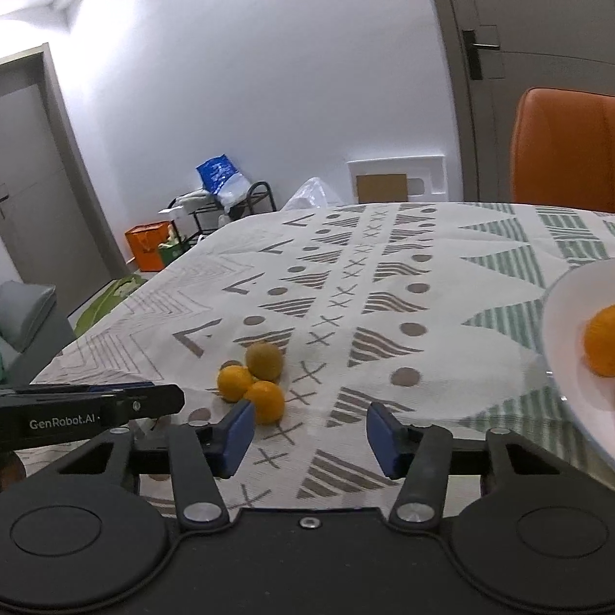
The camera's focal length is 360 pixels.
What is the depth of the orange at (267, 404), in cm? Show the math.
Physical size ≈ 2.6 cm
Endpoints: (256, 381), (276, 421)
Size in the image = √((276 − 256)² + (421 − 381)²) = 45 px
Distance = focal length × physical size / size in the image = 360 × 2.6 / 45 = 20.8 cm
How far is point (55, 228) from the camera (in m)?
2.098
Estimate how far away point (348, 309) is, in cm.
28.2
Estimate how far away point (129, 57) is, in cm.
163.5
